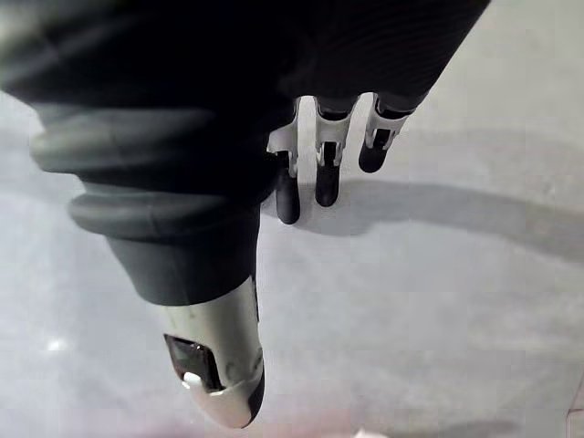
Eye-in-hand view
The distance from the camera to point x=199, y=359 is 0.068 m.
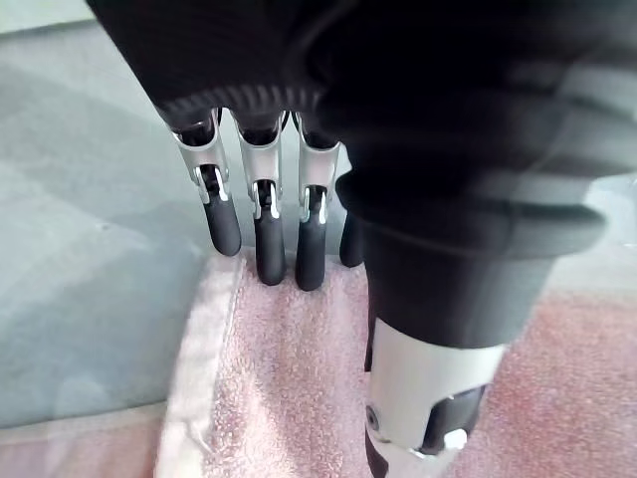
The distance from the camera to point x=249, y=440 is 0.118 m.
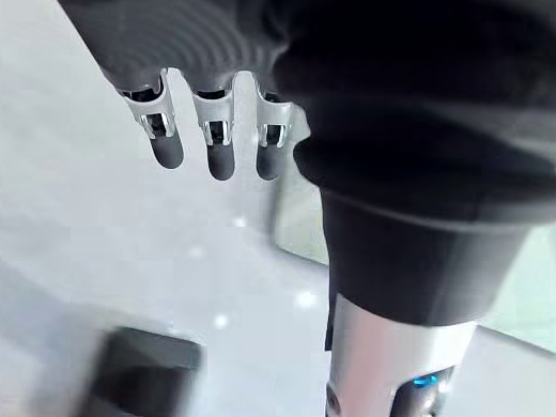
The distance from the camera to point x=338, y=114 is 0.057 m.
